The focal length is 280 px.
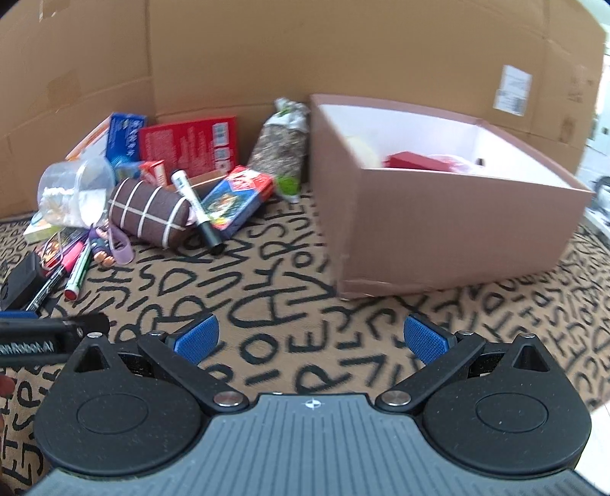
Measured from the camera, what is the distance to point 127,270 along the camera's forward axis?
0.252m

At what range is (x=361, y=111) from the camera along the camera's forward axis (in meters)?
0.380

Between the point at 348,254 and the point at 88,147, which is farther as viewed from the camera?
the point at 88,147

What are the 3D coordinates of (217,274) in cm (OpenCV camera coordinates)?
(-9.1, 2.4, 25.7)

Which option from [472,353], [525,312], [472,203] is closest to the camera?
[472,353]

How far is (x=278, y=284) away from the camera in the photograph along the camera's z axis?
0.251 metres

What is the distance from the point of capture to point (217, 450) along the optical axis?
40mm

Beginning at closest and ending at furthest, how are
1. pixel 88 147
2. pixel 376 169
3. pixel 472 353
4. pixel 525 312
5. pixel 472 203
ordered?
pixel 472 353 → pixel 376 169 → pixel 472 203 → pixel 525 312 → pixel 88 147

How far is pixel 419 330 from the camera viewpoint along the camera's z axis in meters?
0.110

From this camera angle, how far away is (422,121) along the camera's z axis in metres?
0.400

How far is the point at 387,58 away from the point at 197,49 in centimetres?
26.6

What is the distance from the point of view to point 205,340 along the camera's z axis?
0.108m

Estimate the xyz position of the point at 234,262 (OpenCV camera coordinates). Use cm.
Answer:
(-7.7, 1.4, 27.2)

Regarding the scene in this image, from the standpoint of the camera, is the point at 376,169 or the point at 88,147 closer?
the point at 376,169

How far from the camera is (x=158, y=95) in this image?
1.059ft

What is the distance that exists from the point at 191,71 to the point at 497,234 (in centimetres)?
41.2

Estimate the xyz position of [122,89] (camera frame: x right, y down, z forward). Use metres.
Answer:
(-0.279, -0.232, 0.299)

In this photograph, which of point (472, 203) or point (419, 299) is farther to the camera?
point (419, 299)

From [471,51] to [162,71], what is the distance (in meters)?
0.471

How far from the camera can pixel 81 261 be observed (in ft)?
0.786

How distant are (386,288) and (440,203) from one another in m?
0.086

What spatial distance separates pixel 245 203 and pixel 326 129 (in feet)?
0.395

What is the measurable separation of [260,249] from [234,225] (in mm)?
45
